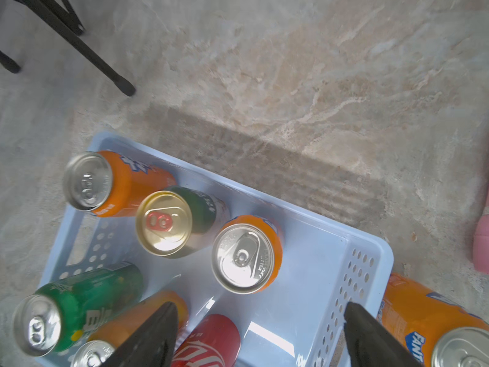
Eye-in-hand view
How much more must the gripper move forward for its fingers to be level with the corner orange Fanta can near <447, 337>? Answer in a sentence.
Projected onto the approach axis, the distance from the fingertips to the corner orange Fanta can near <447, 337> comes to 1.1 in.
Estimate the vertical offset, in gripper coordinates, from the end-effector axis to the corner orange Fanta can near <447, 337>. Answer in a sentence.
In the tool frame, the vertical correction needed to align with the corner orange Fanta can near <447, 337> is 2.6 in down.
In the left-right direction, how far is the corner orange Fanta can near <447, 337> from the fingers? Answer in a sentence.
The TCP must translate sideways to align with the corner orange Fanta can near <447, 337>, by 5.3 in to the right.
